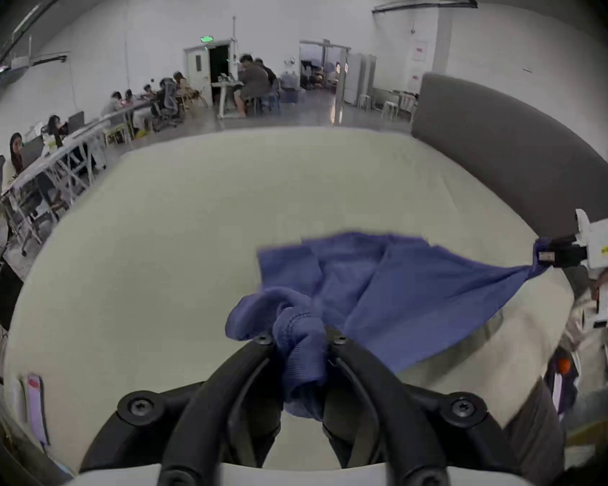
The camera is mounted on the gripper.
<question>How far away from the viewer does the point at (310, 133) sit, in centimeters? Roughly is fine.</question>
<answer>I'd say 102 cm.</answer>
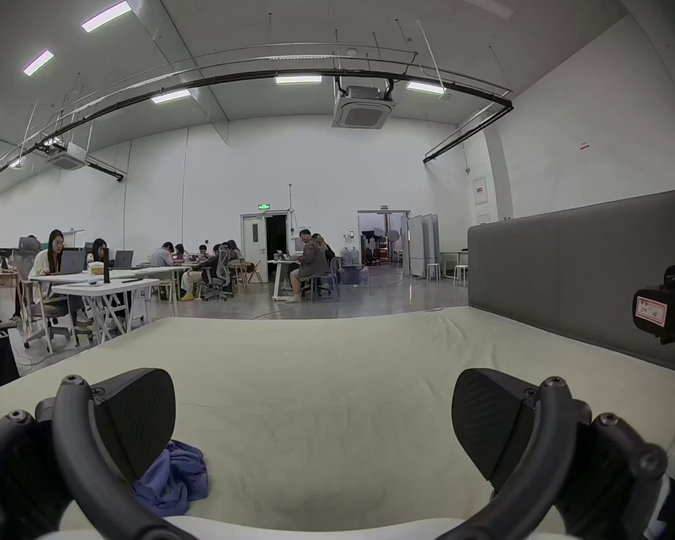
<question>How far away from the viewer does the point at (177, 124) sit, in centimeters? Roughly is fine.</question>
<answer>I'd say 598 cm.</answer>
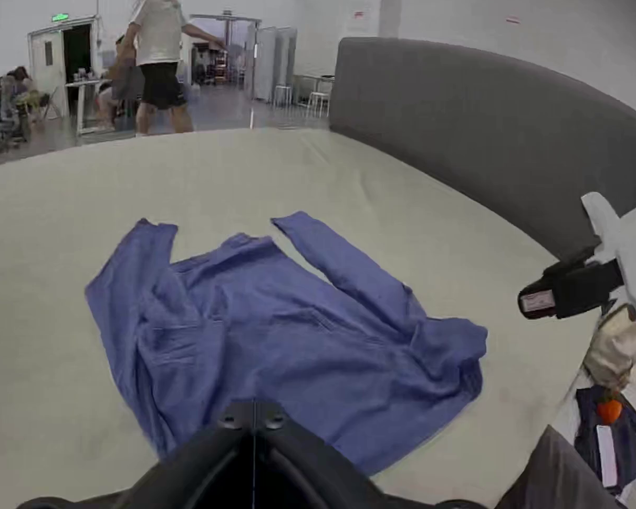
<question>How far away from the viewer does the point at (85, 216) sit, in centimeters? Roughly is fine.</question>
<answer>I'd say 49 cm.</answer>
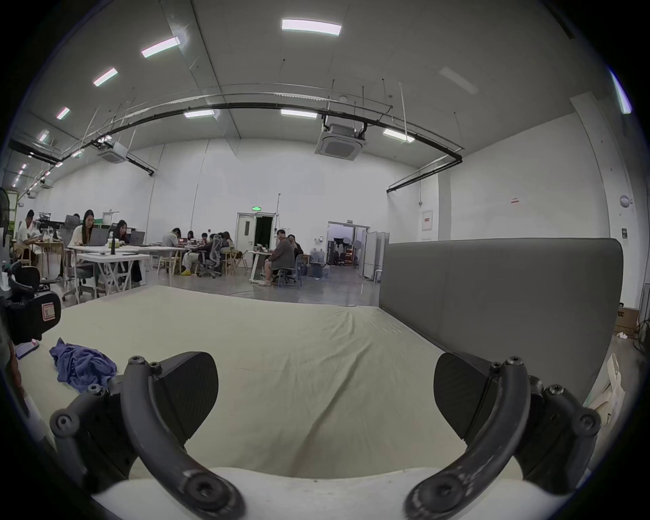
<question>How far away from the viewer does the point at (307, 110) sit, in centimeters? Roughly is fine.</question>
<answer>I'd say 320 cm.</answer>
